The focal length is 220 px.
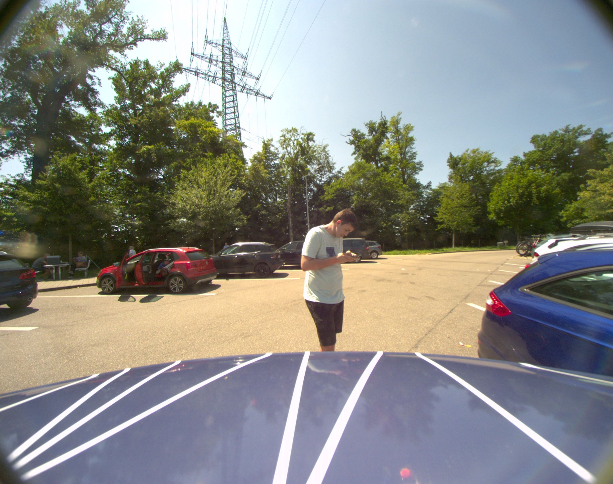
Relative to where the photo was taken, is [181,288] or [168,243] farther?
[168,243]

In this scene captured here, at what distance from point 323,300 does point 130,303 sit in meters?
7.09

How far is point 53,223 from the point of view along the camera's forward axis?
11031 mm

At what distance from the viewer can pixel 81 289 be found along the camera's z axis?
8.41m

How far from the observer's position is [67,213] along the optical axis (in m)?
11.2

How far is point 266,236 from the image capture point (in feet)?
77.1

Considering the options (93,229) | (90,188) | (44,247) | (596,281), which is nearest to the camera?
(596,281)

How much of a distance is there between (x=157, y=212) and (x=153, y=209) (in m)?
1.69

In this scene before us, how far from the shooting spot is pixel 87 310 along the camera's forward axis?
19.4ft

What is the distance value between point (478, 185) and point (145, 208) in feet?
168

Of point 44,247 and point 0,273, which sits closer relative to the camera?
point 0,273

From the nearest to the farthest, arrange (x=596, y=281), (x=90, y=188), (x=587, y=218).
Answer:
(x=596, y=281), (x=90, y=188), (x=587, y=218)

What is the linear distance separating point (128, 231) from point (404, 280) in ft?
75.0

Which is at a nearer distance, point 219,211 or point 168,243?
point 219,211

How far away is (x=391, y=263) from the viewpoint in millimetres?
14814

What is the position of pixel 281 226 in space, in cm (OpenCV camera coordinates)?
(-336, -221, 2716)

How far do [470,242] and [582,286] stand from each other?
45681 millimetres

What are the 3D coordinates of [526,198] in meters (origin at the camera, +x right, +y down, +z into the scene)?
(23.95, -4.99, 23.62)

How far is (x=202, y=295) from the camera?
23.6ft

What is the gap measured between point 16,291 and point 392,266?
14.6 meters

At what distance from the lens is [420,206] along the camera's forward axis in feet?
122

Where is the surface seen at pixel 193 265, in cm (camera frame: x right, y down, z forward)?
(-373, 70, 702)

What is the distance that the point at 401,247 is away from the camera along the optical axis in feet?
109
